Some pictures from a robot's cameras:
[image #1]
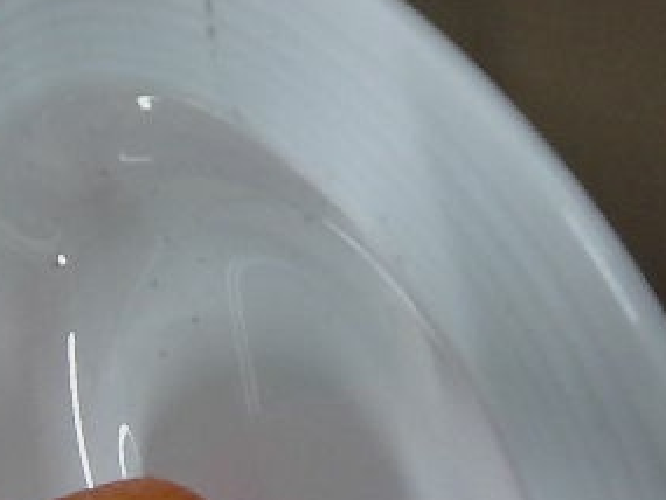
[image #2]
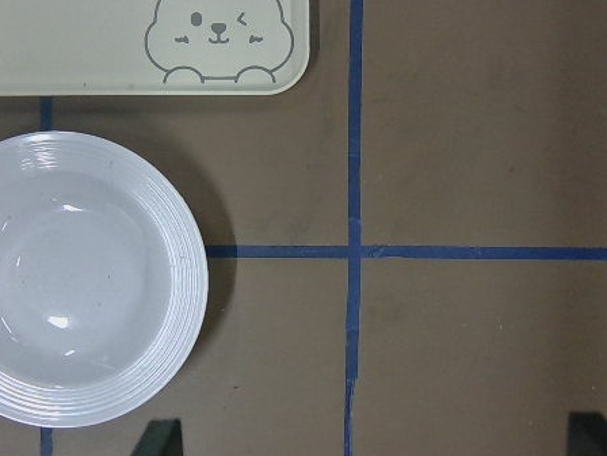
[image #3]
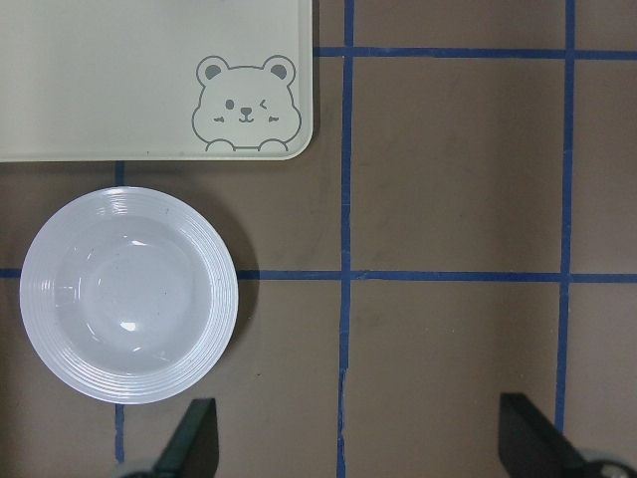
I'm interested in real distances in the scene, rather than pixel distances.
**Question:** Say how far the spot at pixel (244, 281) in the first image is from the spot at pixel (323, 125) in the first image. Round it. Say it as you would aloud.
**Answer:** Six centimetres.

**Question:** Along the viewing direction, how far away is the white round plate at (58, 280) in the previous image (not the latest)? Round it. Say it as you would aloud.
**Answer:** Fifty-one centimetres.

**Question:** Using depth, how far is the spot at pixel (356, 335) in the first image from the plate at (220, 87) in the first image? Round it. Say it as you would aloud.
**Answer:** Five centimetres.

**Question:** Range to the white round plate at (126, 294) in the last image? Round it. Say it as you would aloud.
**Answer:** Fifty centimetres.

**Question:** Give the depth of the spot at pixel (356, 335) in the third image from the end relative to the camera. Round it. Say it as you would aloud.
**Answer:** Eighteen centimetres.

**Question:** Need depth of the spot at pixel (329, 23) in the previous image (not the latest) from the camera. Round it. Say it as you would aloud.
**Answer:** Forty-nine centimetres.

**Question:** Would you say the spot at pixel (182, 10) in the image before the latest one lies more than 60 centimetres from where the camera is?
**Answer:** No.

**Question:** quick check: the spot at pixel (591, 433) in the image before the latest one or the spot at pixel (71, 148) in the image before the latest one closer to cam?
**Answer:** The spot at pixel (591, 433) in the image before the latest one.

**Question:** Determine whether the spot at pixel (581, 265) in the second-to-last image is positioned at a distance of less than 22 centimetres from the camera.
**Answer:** No.

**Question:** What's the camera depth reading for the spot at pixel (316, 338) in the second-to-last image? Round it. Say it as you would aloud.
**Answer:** Fifty-one centimetres.

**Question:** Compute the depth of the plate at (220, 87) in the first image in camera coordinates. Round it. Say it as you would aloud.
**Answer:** Sixteen centimetres.

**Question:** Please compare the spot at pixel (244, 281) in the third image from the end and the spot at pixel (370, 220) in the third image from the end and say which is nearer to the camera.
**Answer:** The spot at pixel (370, 220) in the third image from the end.

